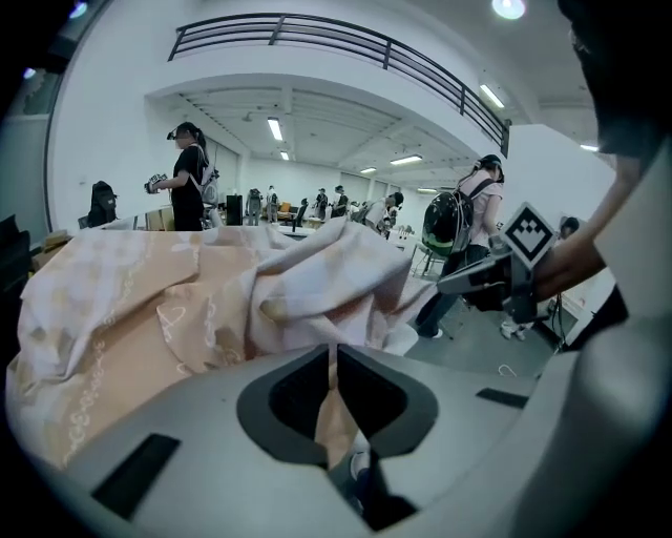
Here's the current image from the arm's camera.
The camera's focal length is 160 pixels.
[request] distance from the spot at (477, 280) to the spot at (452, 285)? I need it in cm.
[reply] 3.8 centimeters
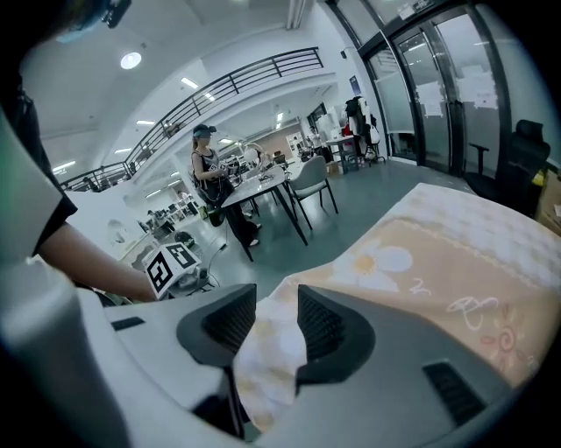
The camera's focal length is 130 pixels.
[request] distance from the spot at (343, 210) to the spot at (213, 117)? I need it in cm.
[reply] 419.7 centimeters
